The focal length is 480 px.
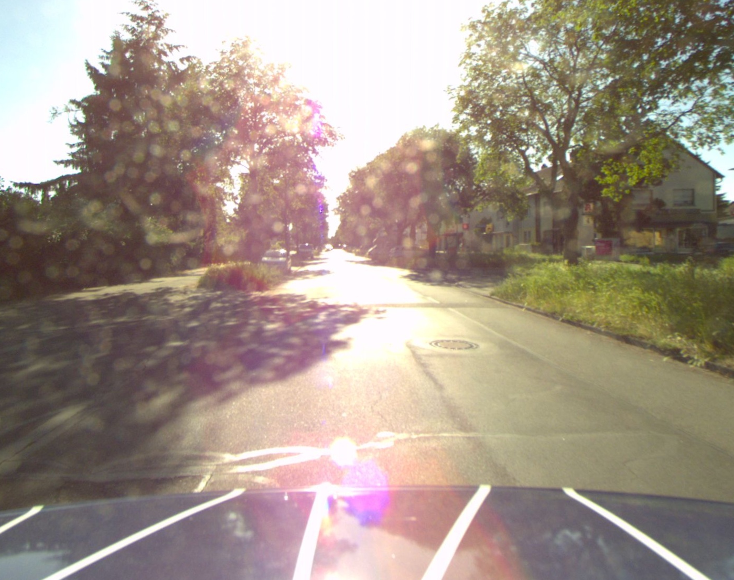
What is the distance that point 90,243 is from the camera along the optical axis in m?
17.5

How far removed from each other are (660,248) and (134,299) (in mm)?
46712

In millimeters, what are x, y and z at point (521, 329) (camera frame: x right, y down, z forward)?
(3007, 754, 10002)

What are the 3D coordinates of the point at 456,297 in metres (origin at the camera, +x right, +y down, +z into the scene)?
(2.85, 0.19, 16.25)

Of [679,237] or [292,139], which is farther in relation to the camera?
[679,237]

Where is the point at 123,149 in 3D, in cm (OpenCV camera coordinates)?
(-1392, -793, 2526)

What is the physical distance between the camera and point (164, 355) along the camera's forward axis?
7.26 m

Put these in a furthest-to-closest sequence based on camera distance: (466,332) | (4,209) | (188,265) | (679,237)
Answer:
(679,237)
(188,265)
(4,209)
(466,332)

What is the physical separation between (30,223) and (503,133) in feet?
49.3

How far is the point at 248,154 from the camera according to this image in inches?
840

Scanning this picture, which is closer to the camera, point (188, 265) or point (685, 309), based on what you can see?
point (685, 309)

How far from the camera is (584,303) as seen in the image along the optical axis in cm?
1111

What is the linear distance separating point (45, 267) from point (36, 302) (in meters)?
1.51

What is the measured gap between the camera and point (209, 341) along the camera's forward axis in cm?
839

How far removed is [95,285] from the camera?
1799cm

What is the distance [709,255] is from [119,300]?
30945 mm

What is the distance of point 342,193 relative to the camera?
60046 mm

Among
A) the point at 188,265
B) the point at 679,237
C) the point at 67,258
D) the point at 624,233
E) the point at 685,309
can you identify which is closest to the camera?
the point at 685,309

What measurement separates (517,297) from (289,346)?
7.60 m

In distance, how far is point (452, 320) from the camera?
1124 centimetres

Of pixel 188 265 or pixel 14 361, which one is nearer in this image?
pixel 14 361

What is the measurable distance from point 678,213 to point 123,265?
137 ft

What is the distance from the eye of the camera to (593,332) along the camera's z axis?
357 inches
